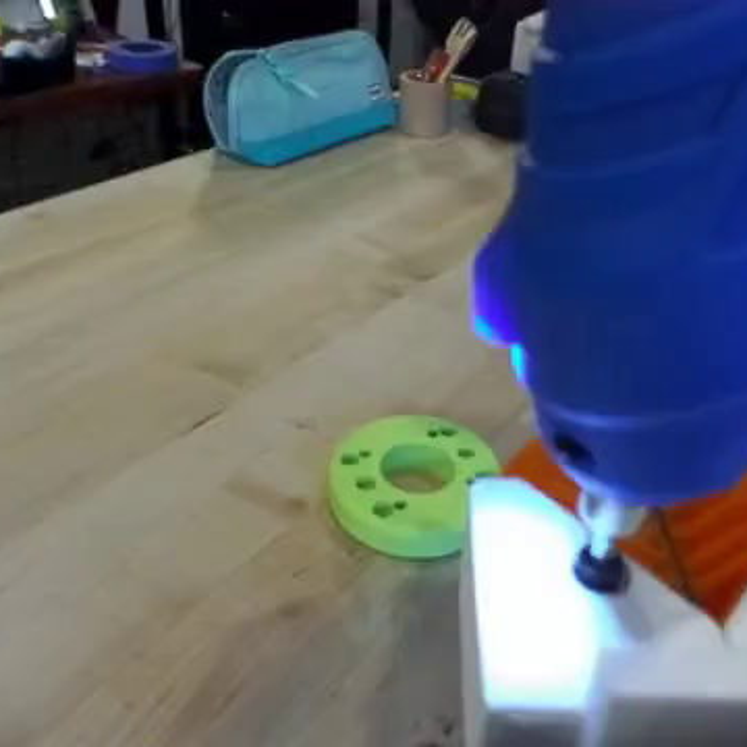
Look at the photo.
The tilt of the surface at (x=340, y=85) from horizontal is 63°.
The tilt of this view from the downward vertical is 54°.
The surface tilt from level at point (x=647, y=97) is 88°.
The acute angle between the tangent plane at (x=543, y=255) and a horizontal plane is 85°.
